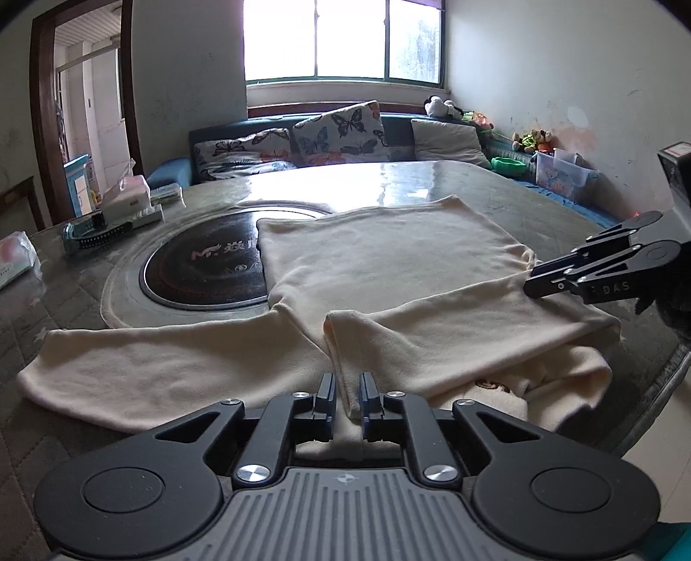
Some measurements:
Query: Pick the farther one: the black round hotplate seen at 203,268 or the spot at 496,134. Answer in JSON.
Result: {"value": "spot at 496,134"}
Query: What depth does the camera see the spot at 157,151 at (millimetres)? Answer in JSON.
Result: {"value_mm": 1706}
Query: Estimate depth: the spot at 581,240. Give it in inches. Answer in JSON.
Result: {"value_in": 14.9}
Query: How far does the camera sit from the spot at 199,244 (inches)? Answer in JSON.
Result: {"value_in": 14.0}
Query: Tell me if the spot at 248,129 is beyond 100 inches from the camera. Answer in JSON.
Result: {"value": false}
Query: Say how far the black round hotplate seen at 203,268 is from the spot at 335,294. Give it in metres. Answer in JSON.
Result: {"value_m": 0.154}
